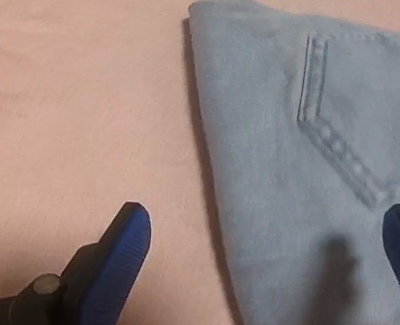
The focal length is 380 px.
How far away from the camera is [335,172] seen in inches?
6.09

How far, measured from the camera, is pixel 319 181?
153 millimetres

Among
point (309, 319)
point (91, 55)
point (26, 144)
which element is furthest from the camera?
point (91, 55)

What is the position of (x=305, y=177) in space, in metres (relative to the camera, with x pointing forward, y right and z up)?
(0.154, 0.044, -0.007)

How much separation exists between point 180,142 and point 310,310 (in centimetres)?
9.5

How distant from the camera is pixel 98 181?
0.160 metres

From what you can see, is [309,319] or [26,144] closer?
[309,319]

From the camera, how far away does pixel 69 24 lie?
19.9 cm

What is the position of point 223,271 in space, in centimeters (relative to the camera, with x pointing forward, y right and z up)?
(15.4, 0.8, -4.5)

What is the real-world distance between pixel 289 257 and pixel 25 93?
0.466 feet

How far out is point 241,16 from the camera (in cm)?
18.8

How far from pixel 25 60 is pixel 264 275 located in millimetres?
156

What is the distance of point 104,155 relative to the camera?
0.547 feet

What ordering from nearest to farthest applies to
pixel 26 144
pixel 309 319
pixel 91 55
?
pixel 309 319 < pixel 26 144 < pixel 91 55

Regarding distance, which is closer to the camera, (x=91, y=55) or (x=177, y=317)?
(x=177, y=317)

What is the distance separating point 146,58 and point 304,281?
0.139 m

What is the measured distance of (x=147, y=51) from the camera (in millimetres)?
204

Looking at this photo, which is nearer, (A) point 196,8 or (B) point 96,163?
(B) point 96,163

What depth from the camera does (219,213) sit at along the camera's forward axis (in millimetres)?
154

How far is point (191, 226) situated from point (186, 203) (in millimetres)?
11

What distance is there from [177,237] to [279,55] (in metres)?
0.098

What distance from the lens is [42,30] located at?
19.2 centimetres

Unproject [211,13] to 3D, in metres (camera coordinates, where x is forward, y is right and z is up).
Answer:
(0.191, 0.004, 0.079)
